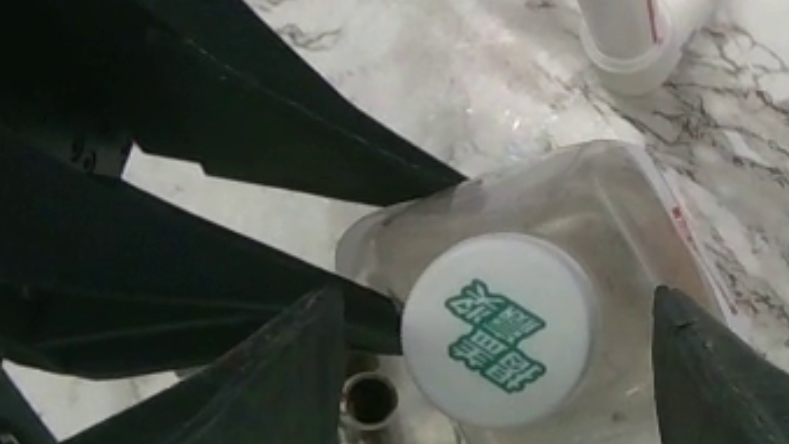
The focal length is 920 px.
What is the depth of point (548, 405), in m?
0.135
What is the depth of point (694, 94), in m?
0.370
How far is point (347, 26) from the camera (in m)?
0.404
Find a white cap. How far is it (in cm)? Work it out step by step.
Location: (501, 312)
Edge pixels: (500, 233), (500, 426)
Apparent size = 426 − 233 = 193 px
Real size ≈ 2.9 cm
Distance from the camera = focal length × real size / apparent size = 920 × 2.9 / 193 = 13.8 cm
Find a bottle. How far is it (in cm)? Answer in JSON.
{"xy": [527, 270], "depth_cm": 13.6}
